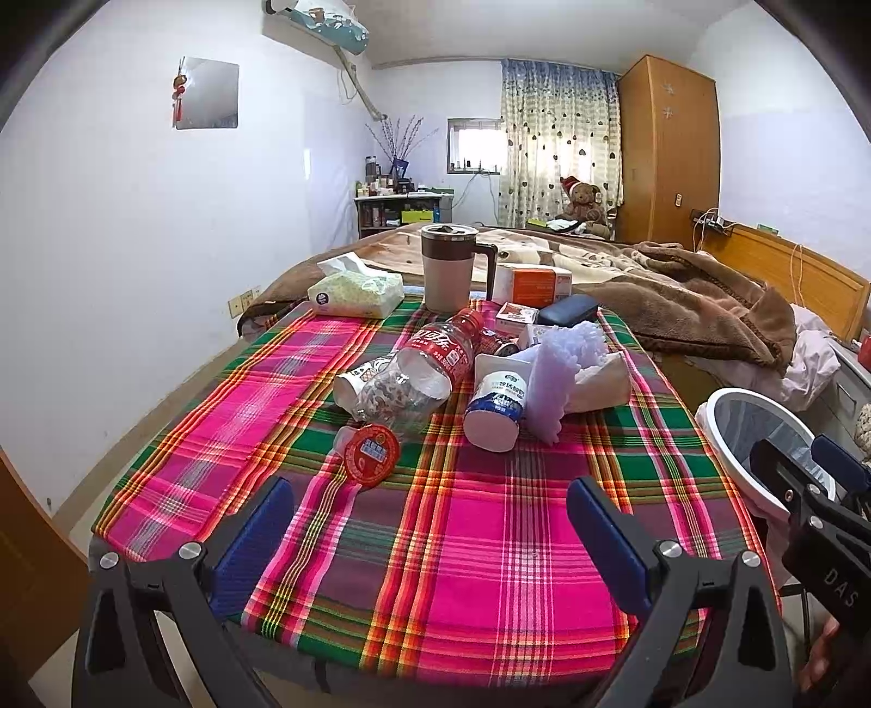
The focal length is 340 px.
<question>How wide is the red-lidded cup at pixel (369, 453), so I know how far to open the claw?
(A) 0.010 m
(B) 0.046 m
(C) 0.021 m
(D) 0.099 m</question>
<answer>B</answer>
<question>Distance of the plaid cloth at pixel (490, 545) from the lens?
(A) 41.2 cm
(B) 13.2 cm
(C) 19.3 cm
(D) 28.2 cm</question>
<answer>C</answer>
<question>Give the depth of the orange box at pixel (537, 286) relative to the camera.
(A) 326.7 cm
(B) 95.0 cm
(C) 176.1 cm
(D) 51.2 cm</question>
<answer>D</answer>
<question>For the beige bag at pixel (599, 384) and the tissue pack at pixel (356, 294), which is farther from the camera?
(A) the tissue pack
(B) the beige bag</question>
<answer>A</answer>
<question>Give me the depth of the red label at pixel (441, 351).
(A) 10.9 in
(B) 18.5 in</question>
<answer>A</answer>
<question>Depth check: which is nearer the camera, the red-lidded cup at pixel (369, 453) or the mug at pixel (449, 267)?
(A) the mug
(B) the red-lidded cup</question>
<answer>B</answer>
